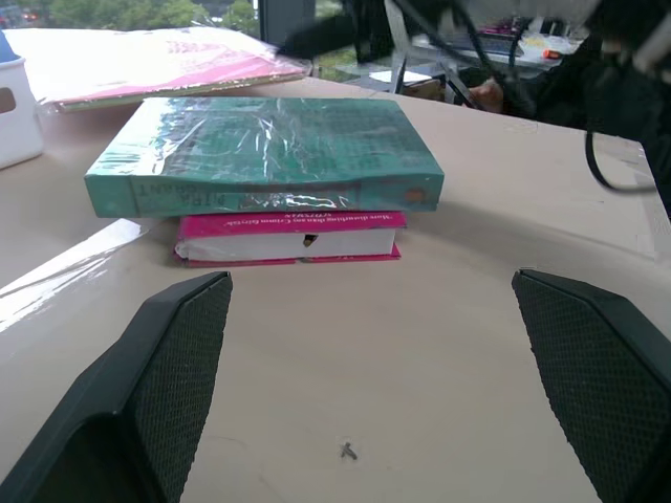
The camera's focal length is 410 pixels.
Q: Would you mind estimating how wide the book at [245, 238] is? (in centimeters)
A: Something like 3.5cm.
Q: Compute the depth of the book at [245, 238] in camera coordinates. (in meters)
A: It's 0.276m away.
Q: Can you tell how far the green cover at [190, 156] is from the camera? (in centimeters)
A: Somewhere near 28.9cm.
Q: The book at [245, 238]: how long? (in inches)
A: I'd say 5.8in.
